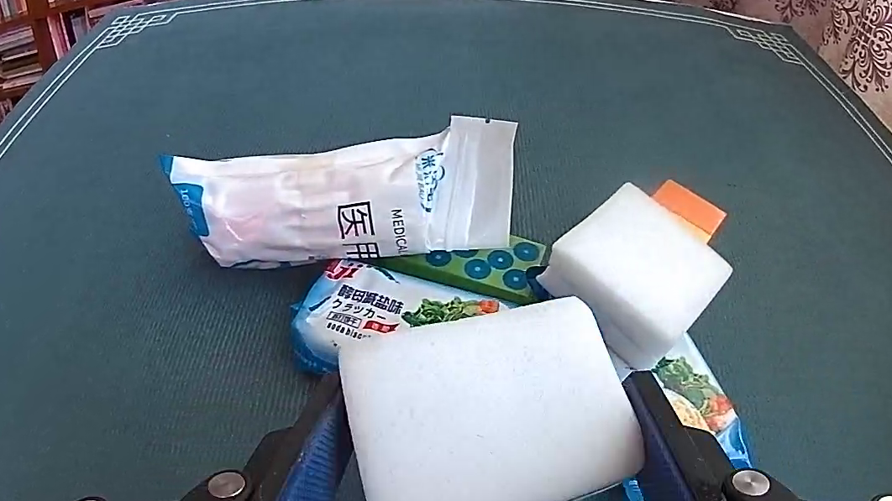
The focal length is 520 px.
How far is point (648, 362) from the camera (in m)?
0.16
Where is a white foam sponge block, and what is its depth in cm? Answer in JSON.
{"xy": [490, 428], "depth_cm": 9.5}
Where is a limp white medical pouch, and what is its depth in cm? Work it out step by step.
Pixel: (338, 201)
Edge pixels: (339, 149), (349, 260)
Size in the image = sqrt((349 - 339)^2 + (260 - 149)^2) = 111 px
Physical size: about 4.0 cm
Depth = focal length * physical size / size in the image = 520 * 4.0 / 111 = 18.7 cm
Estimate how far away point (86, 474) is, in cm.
13.3
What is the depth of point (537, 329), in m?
0.11
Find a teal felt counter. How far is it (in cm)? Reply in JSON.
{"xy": [70, 327], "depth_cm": 17.3}
